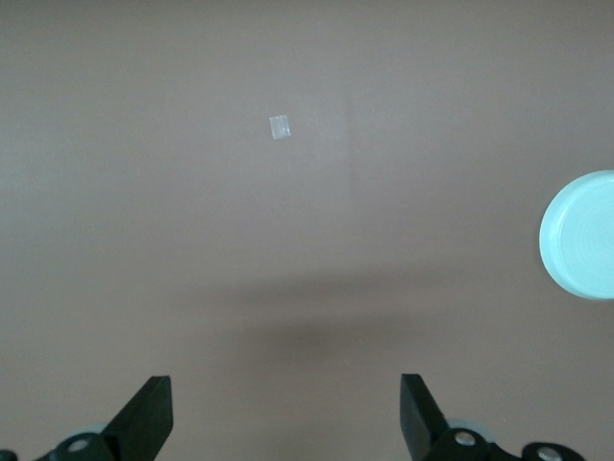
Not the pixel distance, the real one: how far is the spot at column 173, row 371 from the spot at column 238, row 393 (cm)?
10.3
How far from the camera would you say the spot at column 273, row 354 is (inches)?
22.3
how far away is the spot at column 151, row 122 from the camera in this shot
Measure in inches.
21.3
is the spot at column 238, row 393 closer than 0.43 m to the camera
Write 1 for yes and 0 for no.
0
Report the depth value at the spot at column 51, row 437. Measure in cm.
59.3
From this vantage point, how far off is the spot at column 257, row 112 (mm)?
534
